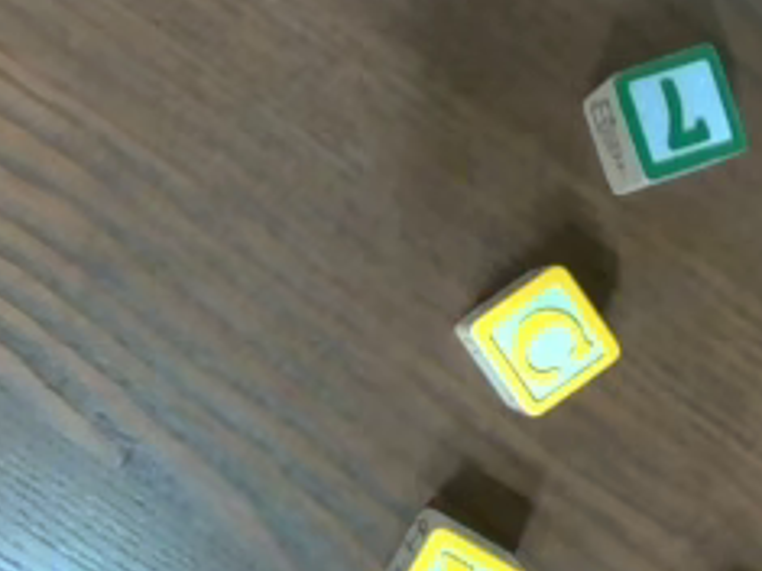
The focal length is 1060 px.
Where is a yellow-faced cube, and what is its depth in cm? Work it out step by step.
Location: (539, 339)
Opposite edges: (486, 377), (590, 305)
Size in the image = √((590 - 486)² + (377 - 305)²) = 126 px
True size ≈ 3.3 cm
Depth = focal length · true size / size in the image = 1060 · 3.3 / 126 = 27.8 cm
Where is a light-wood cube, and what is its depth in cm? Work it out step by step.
Location: (663, 108)
Opposite edges: (594, 142), (729, 97)
Size in the image = √((729 - 594)² + (142 - 97)²) = 142 px
True size ≈ 3.8 cm
Depth = focal length · true size / size in the image = 1060 · 3.8 / 142 = 28.4 cm
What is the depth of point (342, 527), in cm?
30.0
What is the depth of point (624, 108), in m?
0.279
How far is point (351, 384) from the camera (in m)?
0.301
